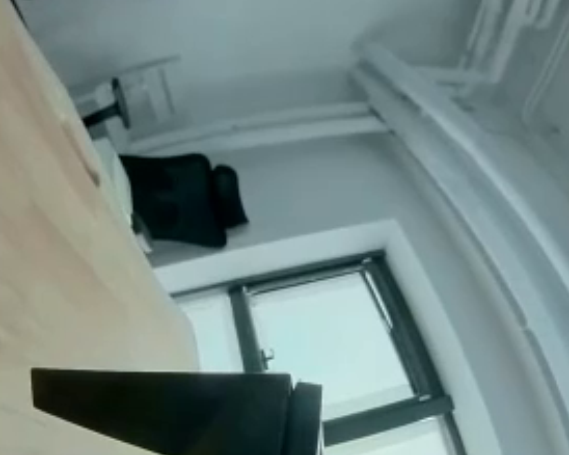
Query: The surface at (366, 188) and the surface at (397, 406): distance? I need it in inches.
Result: Around 49.9 in, point to point.
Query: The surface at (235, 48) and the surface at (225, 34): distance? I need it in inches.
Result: Around 4.6 in, point to point.
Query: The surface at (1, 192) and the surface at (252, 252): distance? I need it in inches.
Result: Around 59.3 in, point to point.
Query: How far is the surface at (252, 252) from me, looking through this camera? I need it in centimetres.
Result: It's 170.8 cm away.
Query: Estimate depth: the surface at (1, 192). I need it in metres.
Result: Around 0.214 m.
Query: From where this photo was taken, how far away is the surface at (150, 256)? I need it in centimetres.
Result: Its depth is about 160.8 cm.
